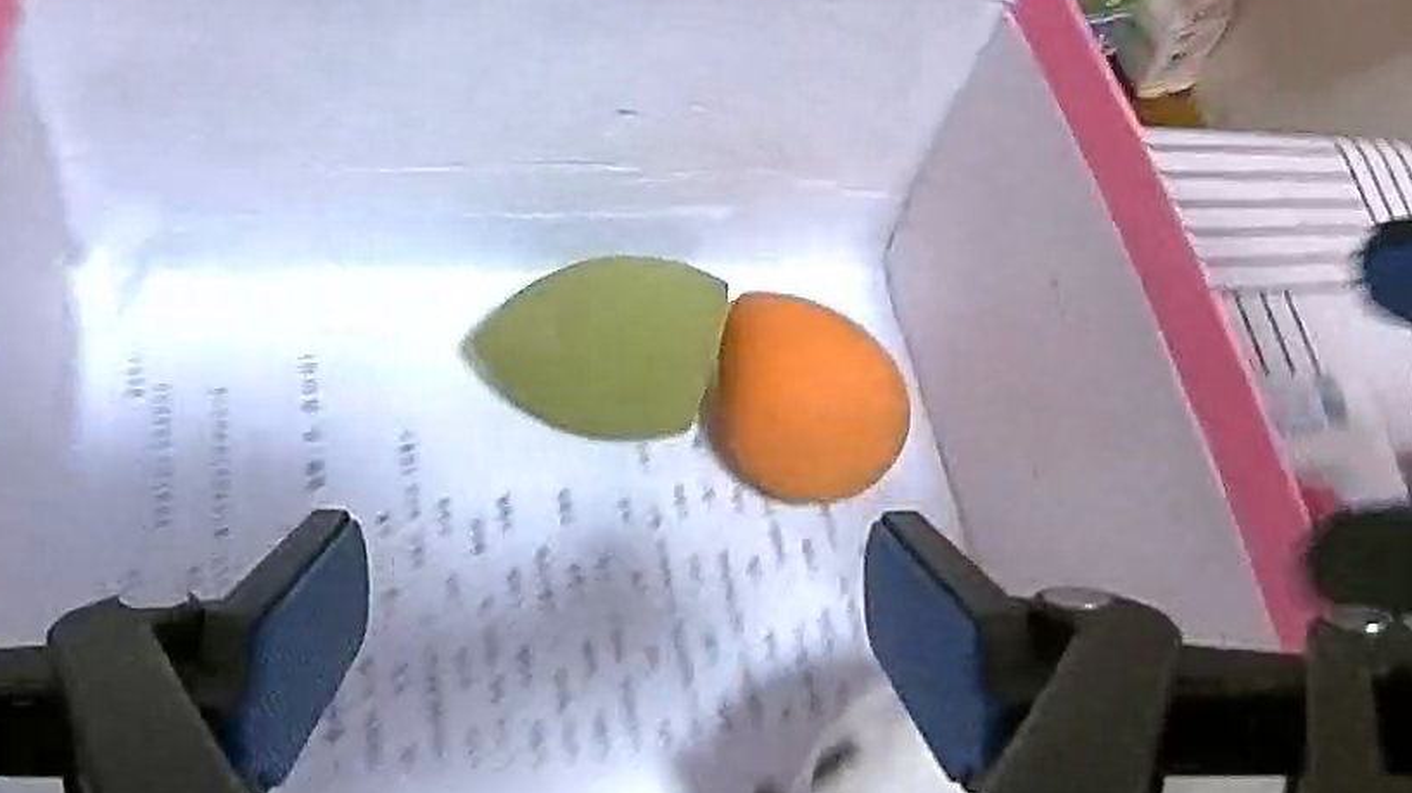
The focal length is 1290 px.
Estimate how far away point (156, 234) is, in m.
0.274
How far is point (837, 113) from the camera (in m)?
0.266
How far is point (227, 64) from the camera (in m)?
0.235
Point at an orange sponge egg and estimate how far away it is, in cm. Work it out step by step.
Location: (813, 413)
Opposite edges: (714, 383), (909, 423)
Size in pixels = √((909 − 714)² + (423 − 383)²) = 199 px
Actual size ≈ 4.3 cm
Depth = focal length × actual size ÷ size in pixels = 1290 × 4.3 ÷ 199 = 27.9 cm
